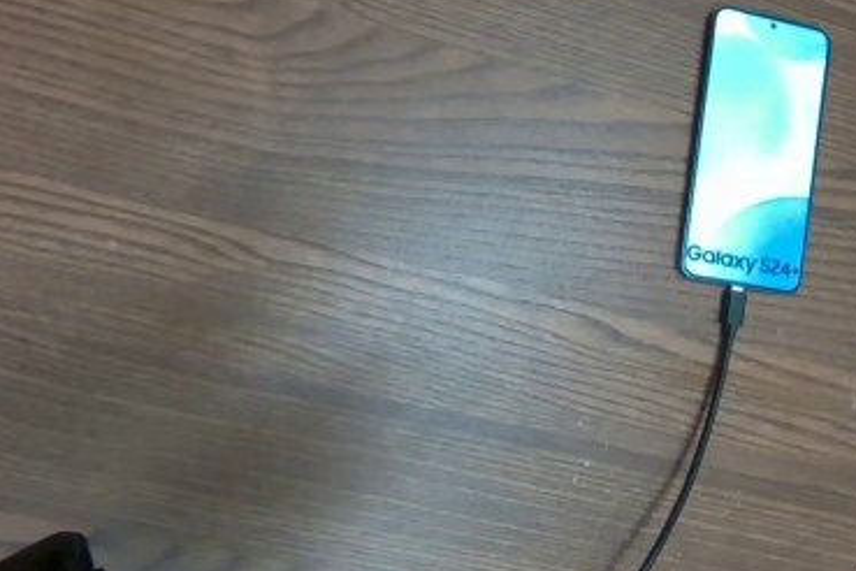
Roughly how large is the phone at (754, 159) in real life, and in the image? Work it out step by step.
Real size ≈ 15.6 cm
Endpoints: (739, 283), (773, 16)
Apparent size = √((773 − 739)² + (283 − 16)²) = 269 px
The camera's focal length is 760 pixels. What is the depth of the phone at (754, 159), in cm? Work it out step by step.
Distance from the camera = focal length × real size ÷ apparent size = 760 × 15.6 ÷ 269 = 44.1 cm
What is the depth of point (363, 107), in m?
0.397
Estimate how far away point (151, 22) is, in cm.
37.8
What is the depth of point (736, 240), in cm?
42.7
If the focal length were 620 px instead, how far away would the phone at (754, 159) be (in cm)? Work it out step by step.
Distance from the camera = focal length × real size ÷ apparent size = 620 × 15.6 ÷ 269 = 36.0 cm
